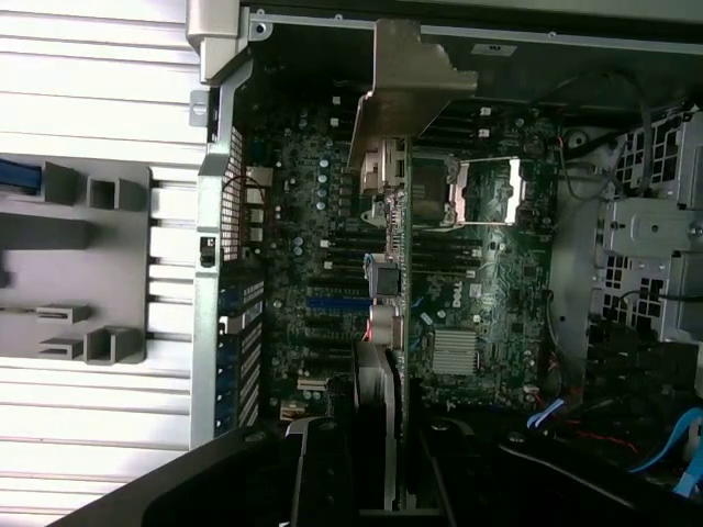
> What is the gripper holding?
It is holding a green circuit board with a metal bracket, seen edge-on.
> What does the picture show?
A gripper is over an open Dell computer case on a white slatted surface, with a green motherboard inside the case and a grey panel lying to the left.
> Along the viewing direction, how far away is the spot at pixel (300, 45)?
Approximately 12.4 inches.
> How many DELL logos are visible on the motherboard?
There is one DELL logo visible.
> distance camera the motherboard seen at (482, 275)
Approximately 17.1 inches.
